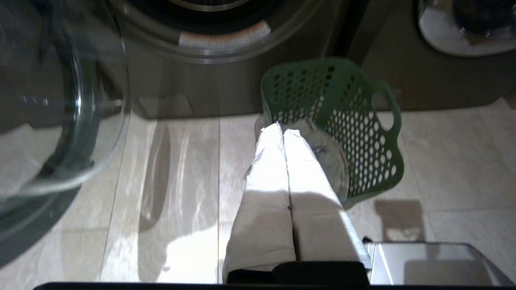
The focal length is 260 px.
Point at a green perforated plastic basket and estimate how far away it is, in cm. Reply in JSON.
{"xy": [319, 91], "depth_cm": 80.2}
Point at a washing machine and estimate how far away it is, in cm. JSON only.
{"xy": [207, 44], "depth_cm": 69.2}
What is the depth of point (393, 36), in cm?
67.8
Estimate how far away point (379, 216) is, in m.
0.82
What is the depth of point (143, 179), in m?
0.87
